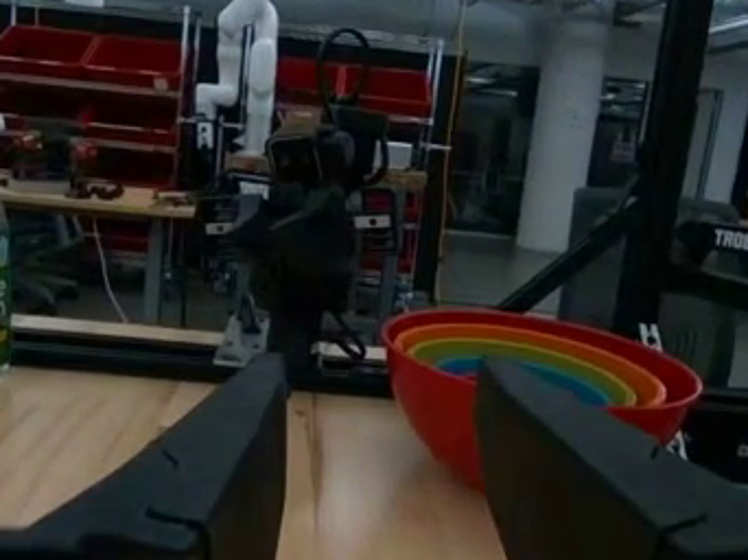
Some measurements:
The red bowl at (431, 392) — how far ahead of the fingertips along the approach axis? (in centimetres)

Roughly 36.9 cm.

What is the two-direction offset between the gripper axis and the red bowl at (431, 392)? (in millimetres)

You'd move 62 mm to the right and 212 mm down.

